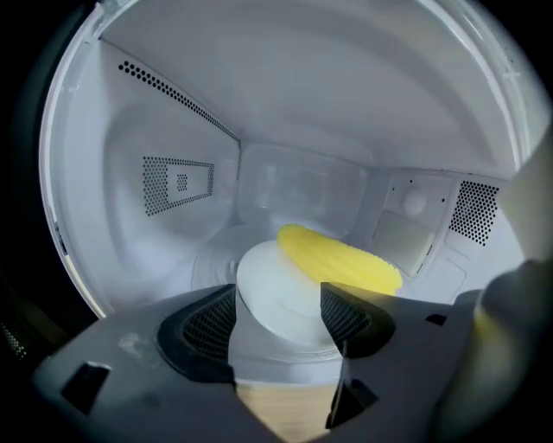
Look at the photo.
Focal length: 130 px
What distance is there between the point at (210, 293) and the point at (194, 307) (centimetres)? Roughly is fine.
2cm or so.
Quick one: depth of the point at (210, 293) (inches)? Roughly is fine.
Maybe 3in.
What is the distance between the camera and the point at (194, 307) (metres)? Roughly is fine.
Estimated at 0.05m.
